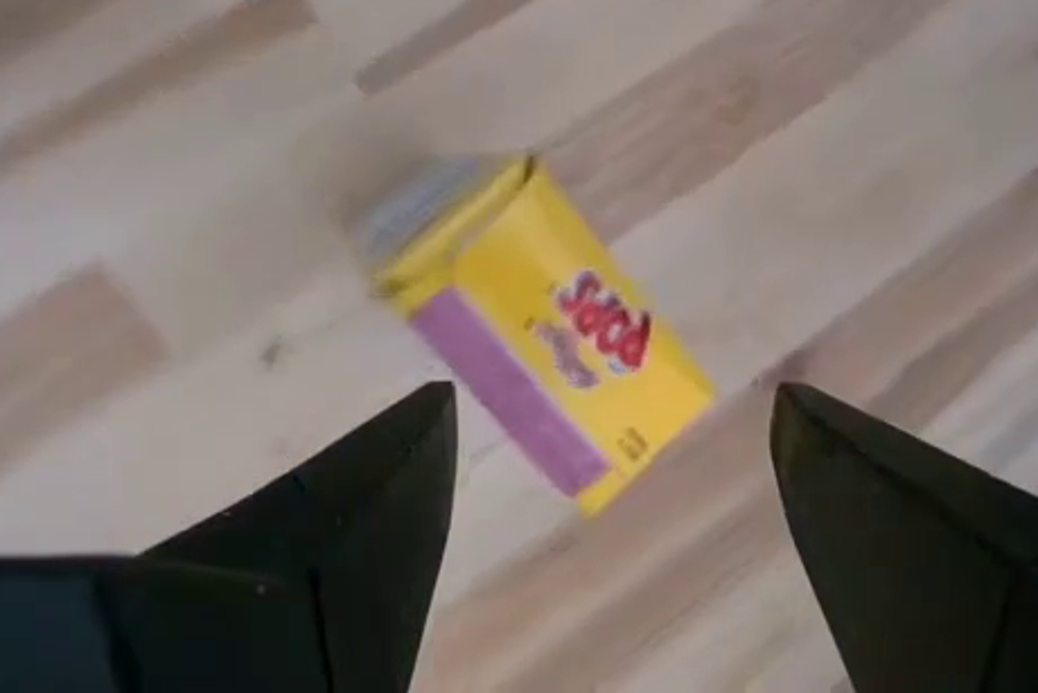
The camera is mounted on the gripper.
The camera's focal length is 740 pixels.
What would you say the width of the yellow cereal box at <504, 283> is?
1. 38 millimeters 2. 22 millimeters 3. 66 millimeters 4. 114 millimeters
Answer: 1. 38 millimeters
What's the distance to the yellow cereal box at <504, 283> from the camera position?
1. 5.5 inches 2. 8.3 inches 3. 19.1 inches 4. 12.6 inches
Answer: 1. 5.5 inches
